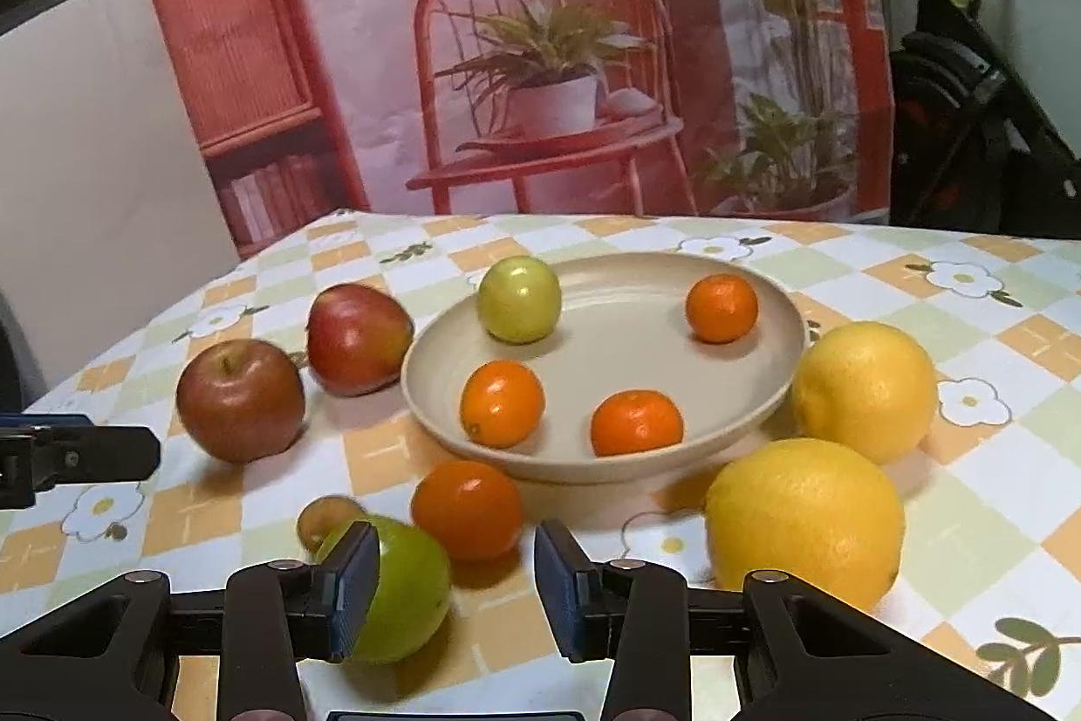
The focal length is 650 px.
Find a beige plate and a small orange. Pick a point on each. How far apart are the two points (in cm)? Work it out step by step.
Beige plate: pixel (623, 329), depth ≈ 35.1 cm
Small orange: pixel (502, 400), depth ≈ 27.1 cm
Offset in the image plane ≈ 8.2 cm
Depth offset = 35.1 - 27.1 = 8.0 cm
Straight-line distance = √(offset in the image plane² + depth offset²) = √(8.2² + 8.0²) = 11.5 cm
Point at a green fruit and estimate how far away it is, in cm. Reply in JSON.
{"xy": [409, 605], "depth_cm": 18.7}
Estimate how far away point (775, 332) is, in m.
0.298
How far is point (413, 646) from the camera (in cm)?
19.1
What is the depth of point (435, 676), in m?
0.198
